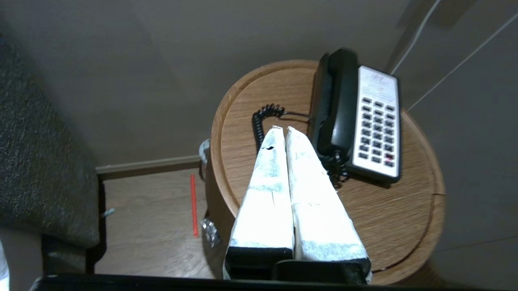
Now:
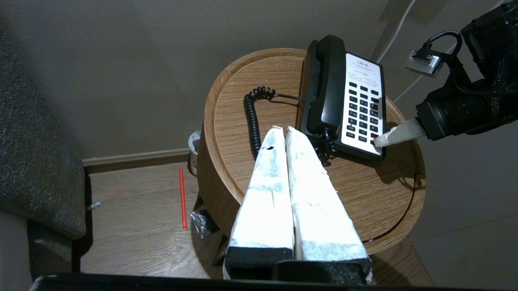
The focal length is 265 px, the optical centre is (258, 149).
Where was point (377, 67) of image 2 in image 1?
[393, 79]
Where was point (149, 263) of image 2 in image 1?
[161, 271]
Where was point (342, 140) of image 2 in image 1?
[354, 162]
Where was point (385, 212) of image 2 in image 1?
[400, 238]
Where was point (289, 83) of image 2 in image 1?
[300, 98]
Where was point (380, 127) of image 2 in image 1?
[395, 146]
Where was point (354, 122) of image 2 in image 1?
[368, 141]
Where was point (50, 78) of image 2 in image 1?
[63, 93]
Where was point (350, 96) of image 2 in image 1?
[364, 113]
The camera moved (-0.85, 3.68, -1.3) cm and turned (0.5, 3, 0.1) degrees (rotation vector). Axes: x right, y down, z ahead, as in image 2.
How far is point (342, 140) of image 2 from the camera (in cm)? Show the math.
Match in image 1: (354, 162)
Lens distortion: small
Without the rotation = (354, 162) rotated by (-0.5, -3, -0.1) degrees = (339, 164)
Parallax in y = 164 - 140 = 24 px
Pixels from centre = 164 - 149 = 15 px
Depth = (focal length * move down - pixels from centre * move ahead) / parallax = (265 * 3.68 - 15 * (-1.3)) / 24 = (975.2 - (-19.5)) / 24 = 994.7 / 24 = 41.4 cm
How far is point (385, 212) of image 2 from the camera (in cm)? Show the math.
Match in image 1: (400, 238)
Lens distortion: small
Without the rotation = (400, 238) rotated by (-0.5, -3, -0.1) degrees = (383, 238)
Parallax in y = 238 - 212 = 26 px
Pixels from centre = 238 - 149 = 89 px
Depth = (focal length * move down - pixels from centre * move ahead) / parallax = (265 * 3.68 - 89 * (-1.3)) / 26 = (975.2 - (-115.7)) / 26 = 1090.9 / 26 = 42.0 cm
